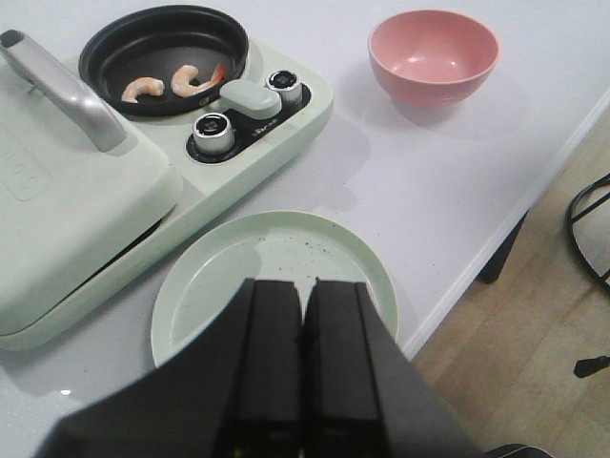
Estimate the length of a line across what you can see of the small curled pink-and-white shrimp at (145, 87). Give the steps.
Physical size: about 4.1 cm
Edge pixels: (122, 95), (162, 82)
Size in the image = sqrt((162 - 122)^2 + (95 - 82)^2) = 42 px
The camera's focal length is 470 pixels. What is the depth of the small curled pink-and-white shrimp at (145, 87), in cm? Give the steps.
Distance = focal length * physical size / size in the image = 470 * 4.1 / 42 = 45.9 cm
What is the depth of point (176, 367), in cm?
7.7
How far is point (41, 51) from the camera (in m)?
0.35
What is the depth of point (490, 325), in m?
1.18
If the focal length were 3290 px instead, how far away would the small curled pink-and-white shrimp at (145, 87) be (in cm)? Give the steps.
Distance = focal length * physical size / size in the image = 3290 * 4.1 / 42 = 321.2 cm
